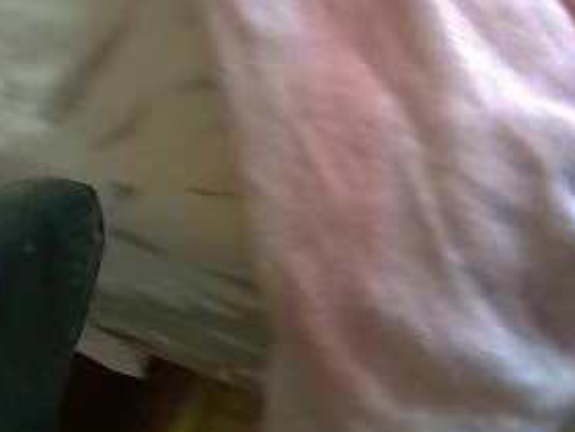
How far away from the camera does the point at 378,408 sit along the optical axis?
3.66 inches

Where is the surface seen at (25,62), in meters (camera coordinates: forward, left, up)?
(0.139, 0.043, 0.026)

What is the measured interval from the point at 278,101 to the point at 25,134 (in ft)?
0.236

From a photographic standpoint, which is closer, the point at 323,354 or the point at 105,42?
the point at 323,354

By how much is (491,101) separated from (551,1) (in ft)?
0.041

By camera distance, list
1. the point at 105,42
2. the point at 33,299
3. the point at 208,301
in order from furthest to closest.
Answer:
the point at 208,301, the point at 105,42, the point at 33,299

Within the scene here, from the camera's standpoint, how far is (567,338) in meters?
0.090

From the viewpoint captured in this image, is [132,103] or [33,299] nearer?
[33,299]

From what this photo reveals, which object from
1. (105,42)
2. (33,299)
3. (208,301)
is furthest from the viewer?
(208,301)

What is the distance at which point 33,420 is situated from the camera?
0.084 m

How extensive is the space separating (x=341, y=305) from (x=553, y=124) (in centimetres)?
3.0

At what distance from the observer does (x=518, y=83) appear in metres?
0.084

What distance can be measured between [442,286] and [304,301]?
0.050 ft

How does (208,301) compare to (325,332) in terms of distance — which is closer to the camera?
(325,332)

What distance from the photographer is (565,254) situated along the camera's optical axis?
8.8 cm

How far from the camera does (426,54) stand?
8.6 centimetres

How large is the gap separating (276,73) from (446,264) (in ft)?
0.092

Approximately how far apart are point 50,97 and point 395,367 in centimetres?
7.9

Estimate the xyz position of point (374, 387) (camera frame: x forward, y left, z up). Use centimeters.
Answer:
(9.2, -1.0, -1.9)

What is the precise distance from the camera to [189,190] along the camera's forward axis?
0.137m

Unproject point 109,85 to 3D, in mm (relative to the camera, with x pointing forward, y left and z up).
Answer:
(133, 28, 21)

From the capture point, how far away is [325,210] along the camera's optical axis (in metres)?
0.088

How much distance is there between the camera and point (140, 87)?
13.0 centimetres
